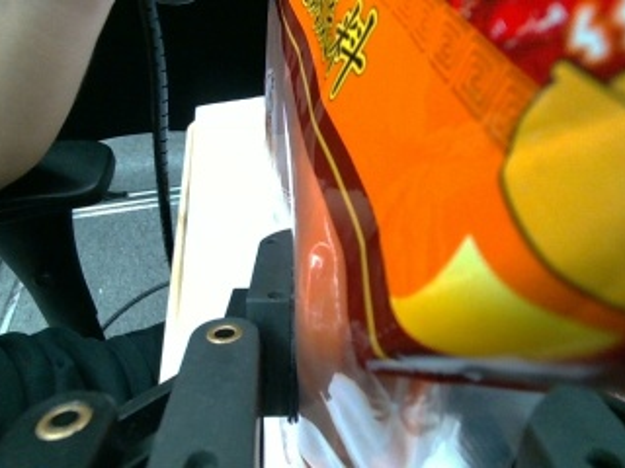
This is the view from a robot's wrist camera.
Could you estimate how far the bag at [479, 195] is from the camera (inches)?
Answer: 1.7
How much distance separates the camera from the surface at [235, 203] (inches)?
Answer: 14.4
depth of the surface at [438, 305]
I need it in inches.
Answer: 2.0
